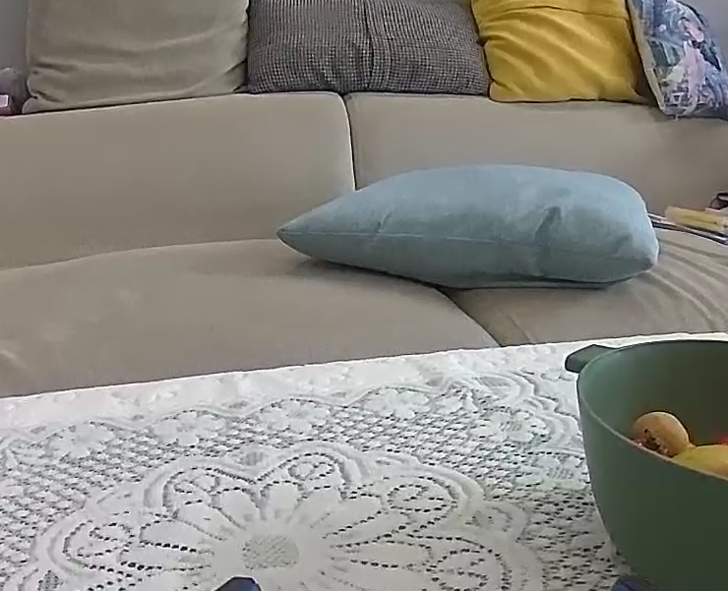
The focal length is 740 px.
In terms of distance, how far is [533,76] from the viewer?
145.2 cm

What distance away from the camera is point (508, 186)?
0.89m

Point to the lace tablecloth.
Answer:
(57, 505)

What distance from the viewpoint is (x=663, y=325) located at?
77.7cm

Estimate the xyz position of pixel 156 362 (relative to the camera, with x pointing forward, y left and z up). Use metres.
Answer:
(0.640, 0.186, -0.056)

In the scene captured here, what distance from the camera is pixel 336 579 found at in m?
0.32

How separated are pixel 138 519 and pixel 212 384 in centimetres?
21.0

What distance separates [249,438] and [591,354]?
0.23m

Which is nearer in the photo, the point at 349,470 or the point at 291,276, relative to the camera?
the point at 349,470

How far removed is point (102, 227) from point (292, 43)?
1.651 feet

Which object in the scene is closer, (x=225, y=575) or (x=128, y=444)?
(x=225, y=575)

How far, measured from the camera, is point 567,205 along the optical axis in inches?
32.98

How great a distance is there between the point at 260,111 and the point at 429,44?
0.37 meters

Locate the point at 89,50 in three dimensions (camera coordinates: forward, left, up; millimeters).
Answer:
(1282, 524, 479)

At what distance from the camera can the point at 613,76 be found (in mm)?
1513

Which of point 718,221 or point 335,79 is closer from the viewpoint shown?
point 718,221

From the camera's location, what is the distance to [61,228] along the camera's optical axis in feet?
4.01

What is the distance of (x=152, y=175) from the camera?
49.96 inches
